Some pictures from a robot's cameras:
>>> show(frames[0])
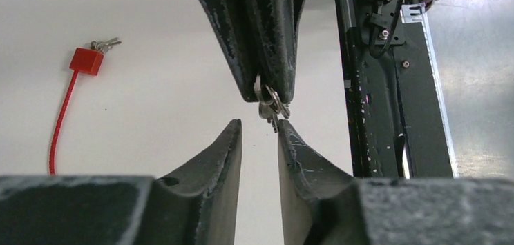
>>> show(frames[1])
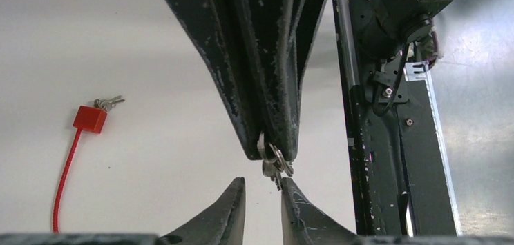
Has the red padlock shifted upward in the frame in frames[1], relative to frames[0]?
no
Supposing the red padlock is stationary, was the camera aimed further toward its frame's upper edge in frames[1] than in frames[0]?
yes
